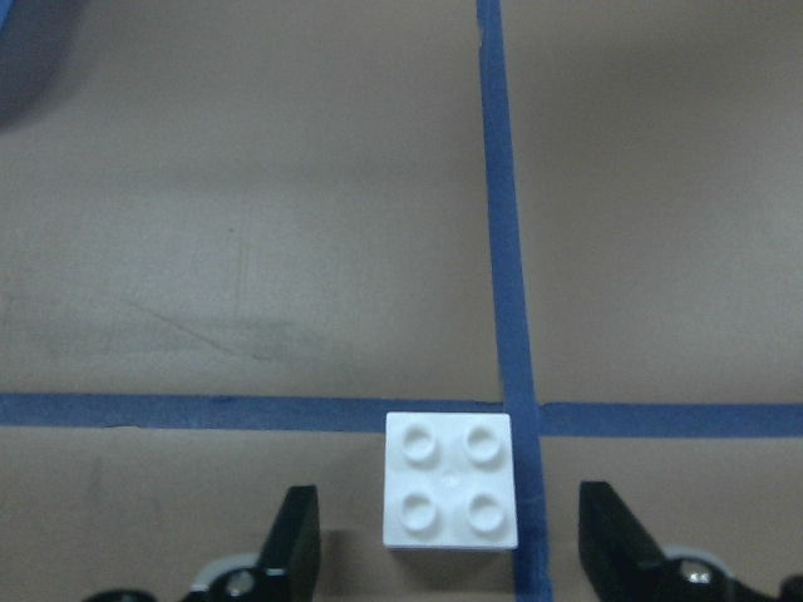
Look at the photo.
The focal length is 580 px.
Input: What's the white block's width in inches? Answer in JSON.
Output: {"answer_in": 1.2}
